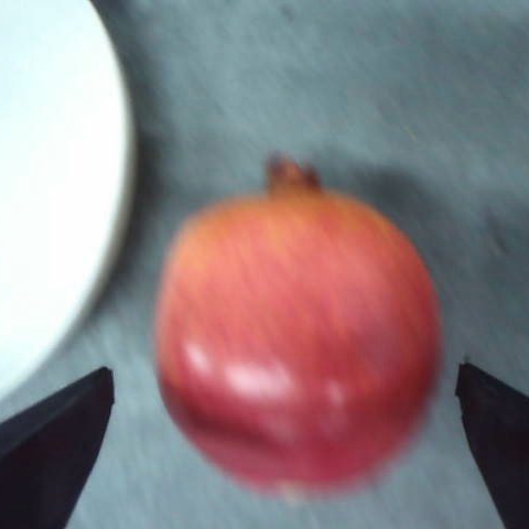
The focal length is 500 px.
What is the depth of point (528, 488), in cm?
9.0
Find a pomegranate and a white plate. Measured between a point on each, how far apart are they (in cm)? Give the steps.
Pomegranate: at (297, 322), depth ~ 11.0 cm
White plate: at (28, 115), depth ~ 22.3 cm
Offset in the image plane ~ 14.2 cm
Depth offset = 22.3 - 11.0 = 11.3 cm
Distance = sqrt(offset in the image plane**2 + depth offset**2) = sqrt(14.2**2 + 11.3**2) = 18.1 cm
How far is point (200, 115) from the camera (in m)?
0.199
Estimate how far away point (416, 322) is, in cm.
11.9
